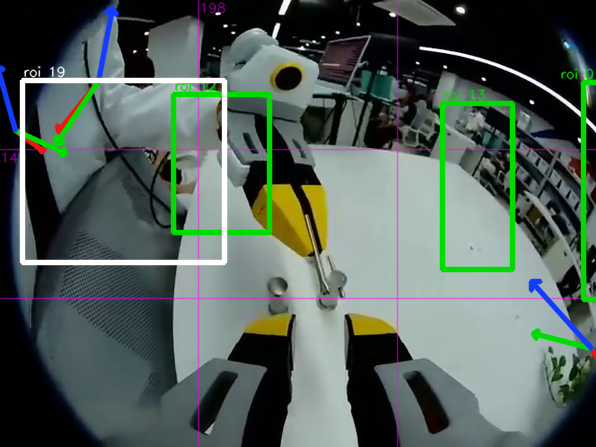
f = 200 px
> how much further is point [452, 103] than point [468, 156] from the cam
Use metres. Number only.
0.85
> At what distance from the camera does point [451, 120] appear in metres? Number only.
3.63
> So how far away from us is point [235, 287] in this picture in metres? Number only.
0.24
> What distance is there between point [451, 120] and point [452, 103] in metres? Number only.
0.53
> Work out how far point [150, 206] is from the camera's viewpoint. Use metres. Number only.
0.23
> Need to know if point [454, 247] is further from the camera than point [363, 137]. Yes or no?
no
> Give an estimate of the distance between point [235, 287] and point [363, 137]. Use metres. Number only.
2.27
